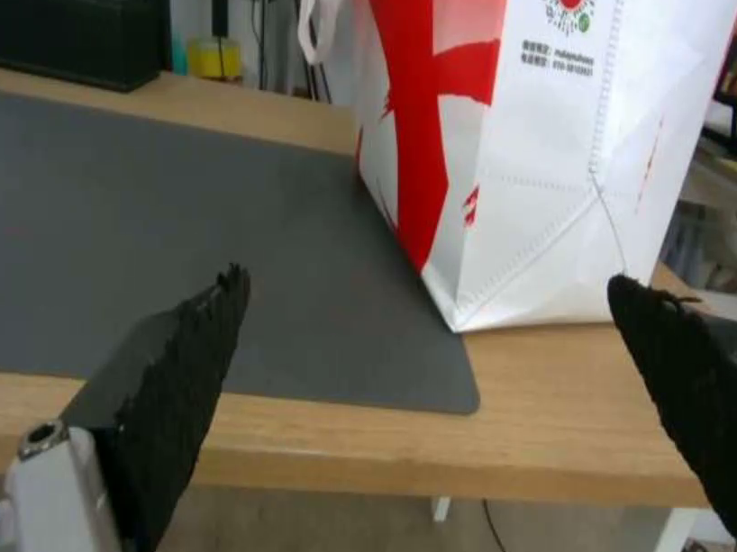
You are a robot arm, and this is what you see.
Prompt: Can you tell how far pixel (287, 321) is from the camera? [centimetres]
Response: 36.6

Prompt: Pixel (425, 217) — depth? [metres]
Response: 0.359

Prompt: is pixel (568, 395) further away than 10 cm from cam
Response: yes

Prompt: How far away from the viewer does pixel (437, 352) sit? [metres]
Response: 0.365

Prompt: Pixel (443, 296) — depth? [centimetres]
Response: 36.7

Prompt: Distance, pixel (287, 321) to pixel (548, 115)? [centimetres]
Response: 23.4

